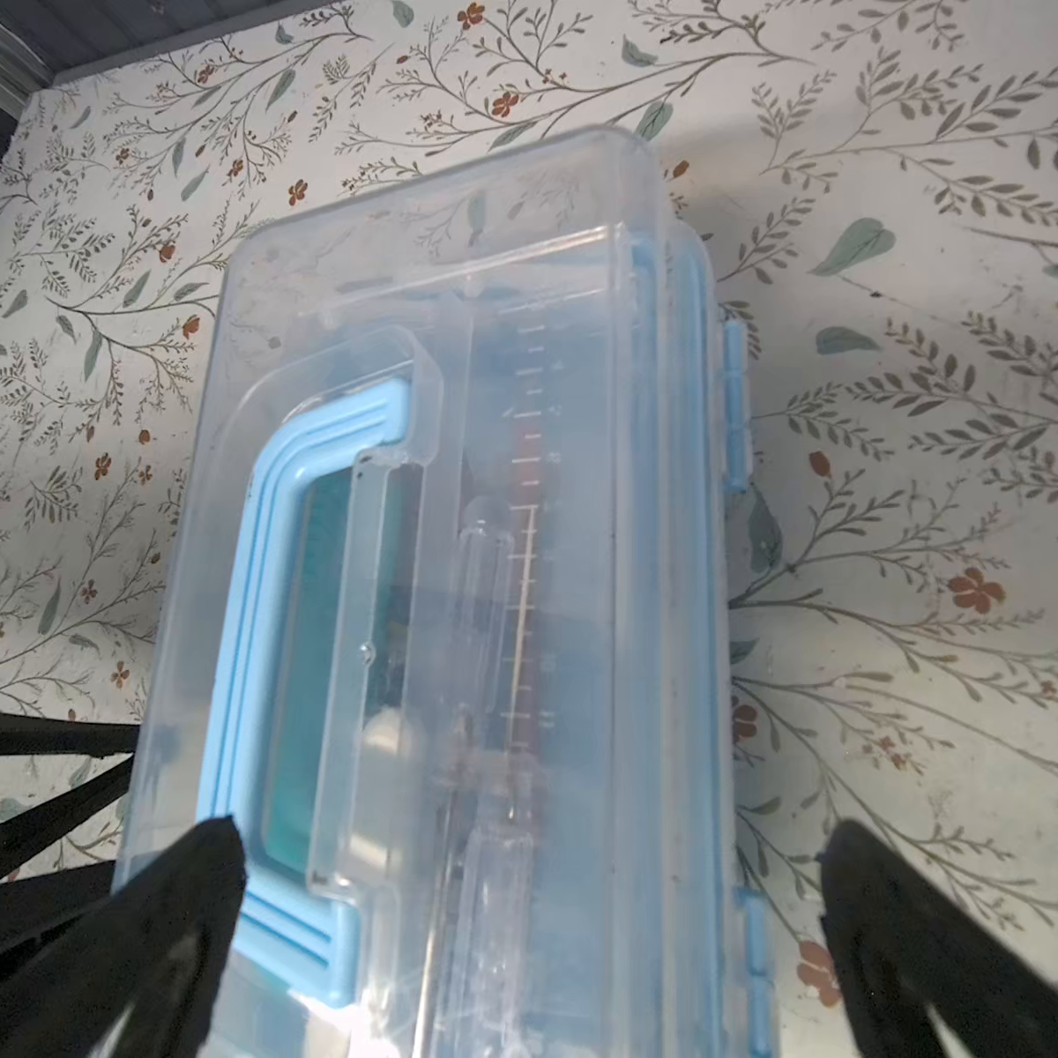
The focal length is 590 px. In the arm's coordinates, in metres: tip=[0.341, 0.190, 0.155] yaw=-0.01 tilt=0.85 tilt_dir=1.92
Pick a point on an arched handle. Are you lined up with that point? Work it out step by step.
Arched handle: pixel (264, 586)
Going straight down, the gripper lands at: (669, 778)
Gap right in the image ≈ -0.083 m
Gap up in the image ≈ 0.051 m
Image right, in the arm's axes = (cos(yaw), sin(yaw)) = (cos(-0.01), sin(-0.01)) = (1.000, -0.010)
Image up, in the arm's axes = (-sin(yaw), cos(yaw)) = (0.010, 1.000)
Move = gap right × image right + gap up × image up = -0.083 × (1.000, -0.010) + 0.051 × (0.010, 1.000) = (-0.082, 0.052) m
Target = tip + move = (0.341, 0.190) + (-0.082, 0.052) = (0.259, 0.242) m
Distance to move = √((-0.082)² + 0.052²) = 0.097 m
Lined up (within 0.02 m)? 0.097 ≥ 0.02, so no
